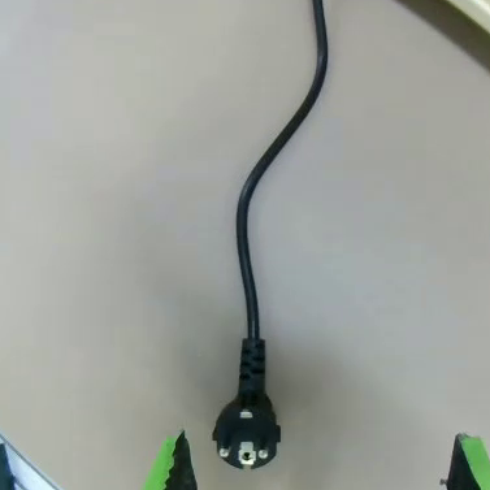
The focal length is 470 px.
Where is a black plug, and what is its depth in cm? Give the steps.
Position in the image: (247, 432)
Endpoints: (246, 339), (246, 468)
Apparent span = 468 - 339 = 129 px
Physical span ≈ 7.0 cm
Distance = focal length * physical span / apparent span = 470 * 7.0 / 129 = 25.5 cm
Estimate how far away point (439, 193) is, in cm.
27.6
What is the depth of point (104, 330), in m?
0.263
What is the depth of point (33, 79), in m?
0.257
